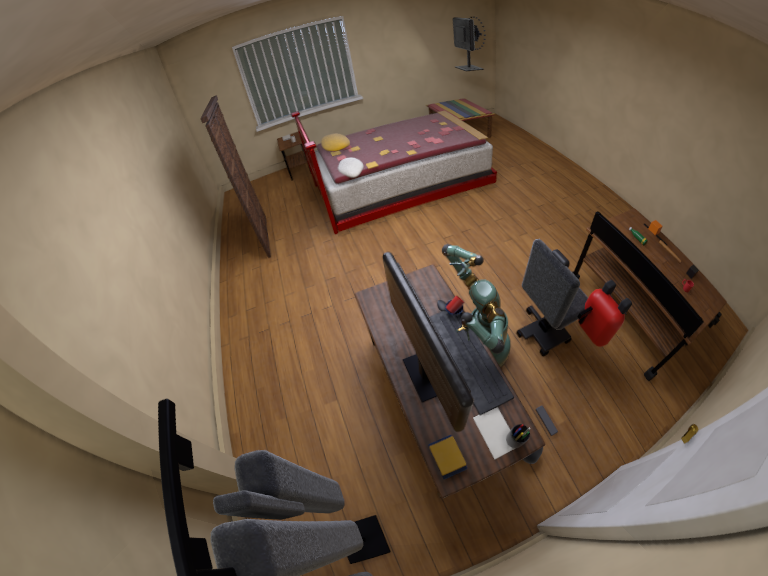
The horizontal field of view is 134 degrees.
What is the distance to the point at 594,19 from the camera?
2.706 meters

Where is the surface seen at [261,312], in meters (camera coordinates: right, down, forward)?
(-1.331, 0.266, 3.379)

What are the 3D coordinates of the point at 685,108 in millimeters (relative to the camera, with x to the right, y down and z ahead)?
(3508, -2089, 2222)

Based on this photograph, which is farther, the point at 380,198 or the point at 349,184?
the point at 380,198

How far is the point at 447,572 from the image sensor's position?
165.3 cm

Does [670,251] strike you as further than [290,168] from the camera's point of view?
No

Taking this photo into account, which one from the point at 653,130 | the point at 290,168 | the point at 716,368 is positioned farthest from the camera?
the point at 290,168

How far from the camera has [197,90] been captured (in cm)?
388.8

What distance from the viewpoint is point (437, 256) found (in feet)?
11.664

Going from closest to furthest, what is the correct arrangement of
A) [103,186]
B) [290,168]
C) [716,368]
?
[103,186], [716,368], [290,168]

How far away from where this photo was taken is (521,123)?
5.412m

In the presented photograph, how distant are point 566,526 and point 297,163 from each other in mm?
5554

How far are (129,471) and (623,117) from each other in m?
6.123

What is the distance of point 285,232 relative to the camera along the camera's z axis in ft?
13.806

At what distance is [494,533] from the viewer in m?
1.789

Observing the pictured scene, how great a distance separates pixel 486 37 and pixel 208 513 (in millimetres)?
7746

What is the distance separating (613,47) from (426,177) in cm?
330.3

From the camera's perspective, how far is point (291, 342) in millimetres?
3087

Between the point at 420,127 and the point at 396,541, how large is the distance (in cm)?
471.3

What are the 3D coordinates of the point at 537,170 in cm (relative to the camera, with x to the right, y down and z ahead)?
(237.6, -181.9, 446.0)

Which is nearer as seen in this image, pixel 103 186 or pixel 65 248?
pixel 65 248

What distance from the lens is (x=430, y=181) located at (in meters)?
3.973

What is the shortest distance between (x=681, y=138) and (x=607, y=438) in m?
3.528
